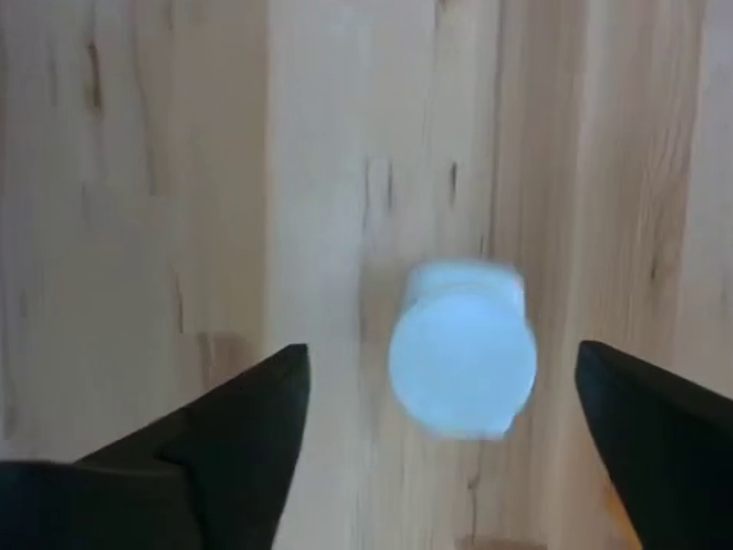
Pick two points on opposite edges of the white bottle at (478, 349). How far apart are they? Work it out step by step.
Real size ≈ 3.7 cm
Edge pixels: (390, 349), (535, 349)
Size in pixels = 535 − 390 = 145 px
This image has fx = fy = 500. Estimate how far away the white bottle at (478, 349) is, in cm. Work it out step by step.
Depth = focal length × real size / size in pixels = 500 × 3.7 / 145 = 12.8 cm
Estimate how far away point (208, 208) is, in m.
0.218
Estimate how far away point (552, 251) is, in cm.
20.3
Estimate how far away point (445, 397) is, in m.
0.129
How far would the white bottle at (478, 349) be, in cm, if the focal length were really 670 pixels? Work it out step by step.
Depth = focal length × real size / size in pixels = 670 × 3.7 / 145 = 17.1 cm
